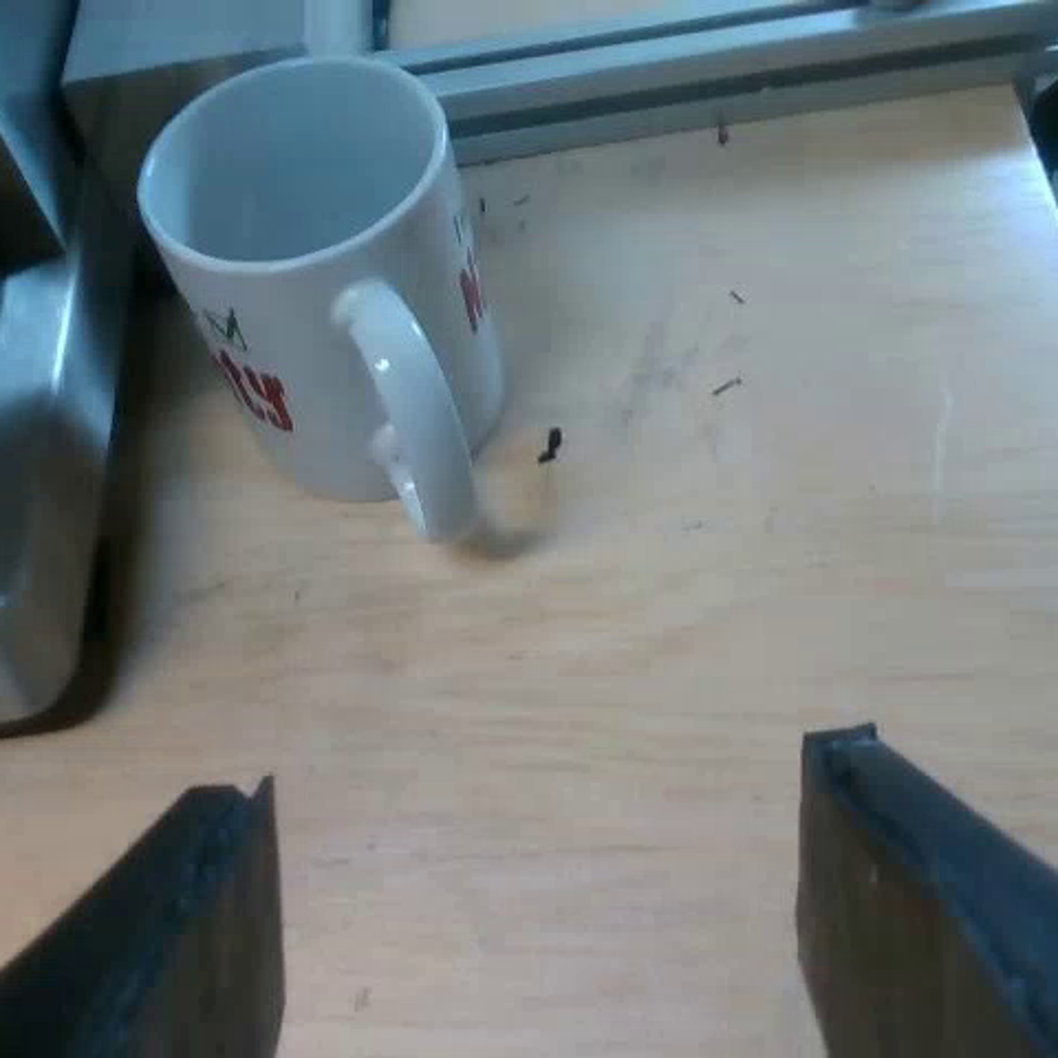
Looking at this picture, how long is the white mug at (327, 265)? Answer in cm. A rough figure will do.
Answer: 12 cm
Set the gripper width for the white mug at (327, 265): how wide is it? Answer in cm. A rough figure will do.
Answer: 8 cm
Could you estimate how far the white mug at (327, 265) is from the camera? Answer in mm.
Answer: 320 mm
